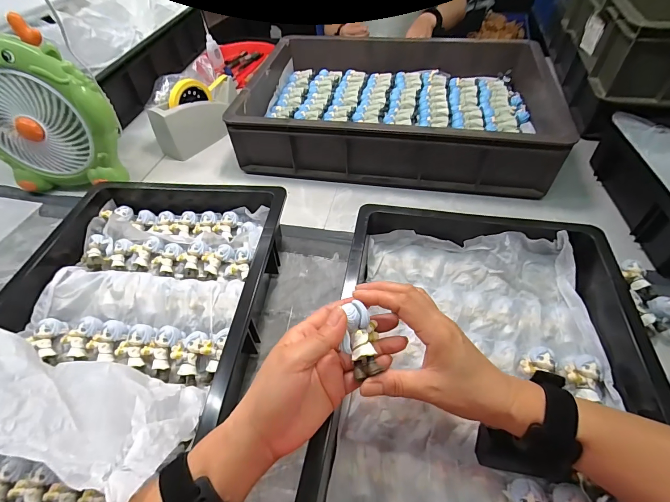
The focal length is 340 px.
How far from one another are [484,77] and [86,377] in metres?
0.827

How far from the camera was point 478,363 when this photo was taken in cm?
26.9

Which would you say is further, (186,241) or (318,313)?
(186,241)

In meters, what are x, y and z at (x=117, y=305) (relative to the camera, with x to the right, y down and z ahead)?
(-0.263, 0.066, 0.413)

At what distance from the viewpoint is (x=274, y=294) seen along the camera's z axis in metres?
0.477

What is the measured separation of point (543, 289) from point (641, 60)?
14.13 inches

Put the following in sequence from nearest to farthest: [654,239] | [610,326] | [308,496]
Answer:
[308,496] → [610,326] → [654,239]

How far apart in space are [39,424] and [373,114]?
2.099 feet

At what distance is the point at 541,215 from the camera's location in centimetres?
53.9

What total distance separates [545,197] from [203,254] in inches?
21.42

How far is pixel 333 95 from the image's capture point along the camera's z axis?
2.353ft

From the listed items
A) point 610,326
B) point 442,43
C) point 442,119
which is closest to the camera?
point 610,326

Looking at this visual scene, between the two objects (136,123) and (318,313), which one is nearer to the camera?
(318,313)

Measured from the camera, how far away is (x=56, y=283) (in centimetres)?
41.3

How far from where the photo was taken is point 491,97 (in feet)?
2.197

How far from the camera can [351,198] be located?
0.599m

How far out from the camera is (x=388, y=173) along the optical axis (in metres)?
0.604

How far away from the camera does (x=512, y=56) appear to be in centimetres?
69.1

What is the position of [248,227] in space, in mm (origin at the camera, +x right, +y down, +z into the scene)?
(-122, -33, 484)

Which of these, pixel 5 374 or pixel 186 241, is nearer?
pixel 5 374

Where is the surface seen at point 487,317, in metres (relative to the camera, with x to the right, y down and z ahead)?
(0.184, 0.080, 0.414)

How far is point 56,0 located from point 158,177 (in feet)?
2.072

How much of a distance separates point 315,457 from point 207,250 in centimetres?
30.5
